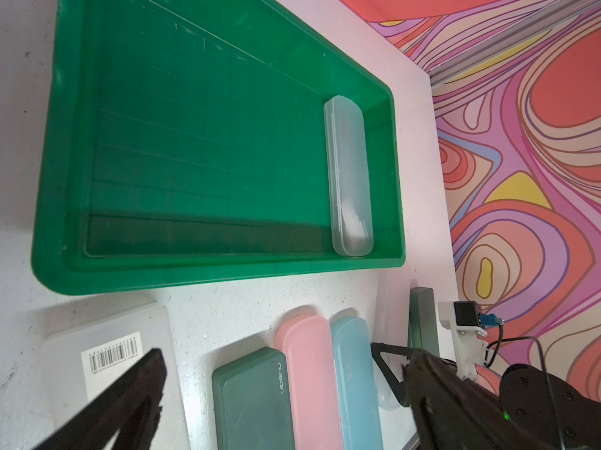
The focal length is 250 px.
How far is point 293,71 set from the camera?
308 millimetres

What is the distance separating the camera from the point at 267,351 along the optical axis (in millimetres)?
253

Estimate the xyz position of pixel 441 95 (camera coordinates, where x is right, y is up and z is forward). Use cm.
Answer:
(38.6, 33.6, 71.7)

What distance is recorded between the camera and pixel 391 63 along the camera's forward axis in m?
0.54

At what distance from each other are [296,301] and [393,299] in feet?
0.72

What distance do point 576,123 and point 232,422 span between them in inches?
30.38

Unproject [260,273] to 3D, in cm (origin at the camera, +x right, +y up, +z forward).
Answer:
(-3.2, -3.6, 19.5)

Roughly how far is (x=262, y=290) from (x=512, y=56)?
2.493ft

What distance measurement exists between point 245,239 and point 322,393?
0.19m

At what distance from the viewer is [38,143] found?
160 millimetres

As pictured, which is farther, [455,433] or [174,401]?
[174,401]

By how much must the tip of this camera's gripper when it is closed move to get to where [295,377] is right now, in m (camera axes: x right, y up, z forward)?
(-0.001, -0.102, 0.173)

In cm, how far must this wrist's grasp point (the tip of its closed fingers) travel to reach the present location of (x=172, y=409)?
14.3

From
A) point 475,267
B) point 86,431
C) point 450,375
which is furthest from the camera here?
point 475,267

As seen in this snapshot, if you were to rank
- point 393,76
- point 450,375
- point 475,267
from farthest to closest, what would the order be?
1. point 475,267
2. point 393,76
3. point 450,375

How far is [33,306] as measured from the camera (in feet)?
0.50

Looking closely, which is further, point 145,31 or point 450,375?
point 145,31

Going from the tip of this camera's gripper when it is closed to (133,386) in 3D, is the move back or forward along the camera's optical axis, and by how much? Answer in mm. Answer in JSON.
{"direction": "back", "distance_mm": 21}

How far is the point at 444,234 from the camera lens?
630mm

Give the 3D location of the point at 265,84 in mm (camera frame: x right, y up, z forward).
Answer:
(-42, 154, 291)

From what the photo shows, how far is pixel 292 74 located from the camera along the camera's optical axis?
0.31 metres

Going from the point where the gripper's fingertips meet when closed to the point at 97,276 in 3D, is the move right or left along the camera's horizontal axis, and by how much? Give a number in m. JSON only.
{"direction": "left", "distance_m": 0.104}

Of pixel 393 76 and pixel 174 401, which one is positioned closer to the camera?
pixel 174 401

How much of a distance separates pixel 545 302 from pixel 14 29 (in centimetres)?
87.6

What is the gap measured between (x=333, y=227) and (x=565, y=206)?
1.771 ft

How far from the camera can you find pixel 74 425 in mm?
59

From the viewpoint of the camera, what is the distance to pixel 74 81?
0.13 m
